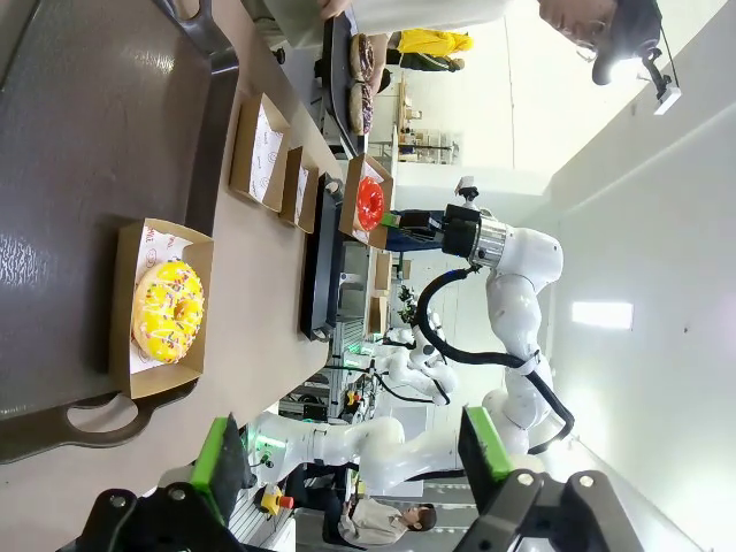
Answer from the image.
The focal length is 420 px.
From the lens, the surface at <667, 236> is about 2.16 m away.
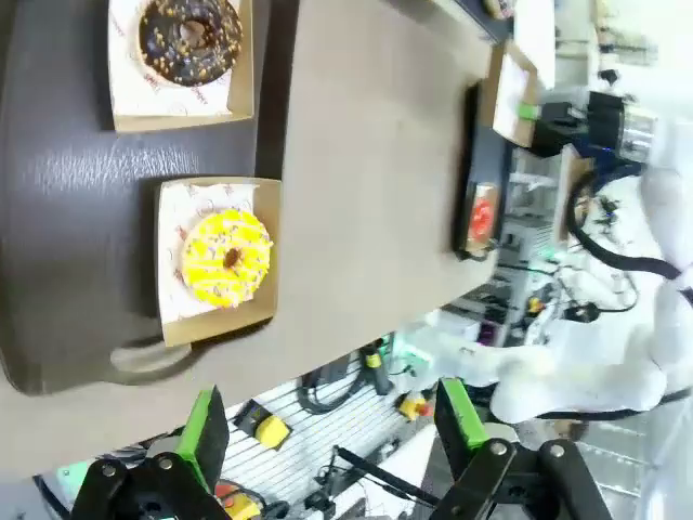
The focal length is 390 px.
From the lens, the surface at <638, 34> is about 2.99 m away.
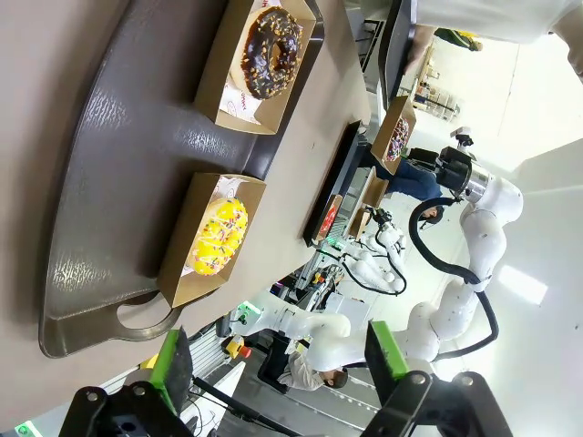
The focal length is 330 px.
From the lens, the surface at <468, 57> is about 4.23 m away.
